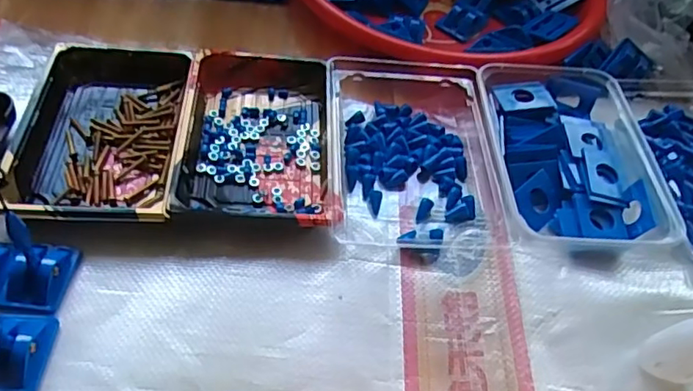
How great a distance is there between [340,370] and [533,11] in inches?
15.53

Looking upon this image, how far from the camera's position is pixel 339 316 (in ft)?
1.144

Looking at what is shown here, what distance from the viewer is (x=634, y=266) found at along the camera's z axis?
15.56 inches

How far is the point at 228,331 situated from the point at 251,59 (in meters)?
0.231

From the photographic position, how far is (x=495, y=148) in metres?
0.408

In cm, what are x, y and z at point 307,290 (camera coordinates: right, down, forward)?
(-2.4, 5.9, 35.7)

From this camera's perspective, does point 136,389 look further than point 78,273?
No

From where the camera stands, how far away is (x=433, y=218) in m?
0.405

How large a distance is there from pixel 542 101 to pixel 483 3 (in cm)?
15.9

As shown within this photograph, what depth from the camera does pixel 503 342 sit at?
13.59 inches

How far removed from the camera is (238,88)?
0.464m

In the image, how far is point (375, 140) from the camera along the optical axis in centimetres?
43.6

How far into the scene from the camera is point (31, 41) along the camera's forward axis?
0.475 m

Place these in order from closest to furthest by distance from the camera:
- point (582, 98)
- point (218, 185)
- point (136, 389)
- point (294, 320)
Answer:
point (136, 389)
point (294, 320)
point (218, 185)
point (582, 98)

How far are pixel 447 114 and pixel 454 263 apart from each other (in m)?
0.141

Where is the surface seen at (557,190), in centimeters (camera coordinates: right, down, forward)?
(15.2, -0.3, 41.6)

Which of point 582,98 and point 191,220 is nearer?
point 191,220

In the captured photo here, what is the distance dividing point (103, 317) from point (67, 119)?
6.65 inches

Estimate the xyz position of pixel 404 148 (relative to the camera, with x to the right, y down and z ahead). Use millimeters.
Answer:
(44, -36, 436)

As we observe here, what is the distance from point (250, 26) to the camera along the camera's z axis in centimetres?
53.6

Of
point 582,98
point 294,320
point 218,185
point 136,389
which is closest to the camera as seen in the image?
point 136,389

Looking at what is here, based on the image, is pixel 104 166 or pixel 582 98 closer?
pixel 104 166

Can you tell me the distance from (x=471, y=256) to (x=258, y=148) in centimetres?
17.1
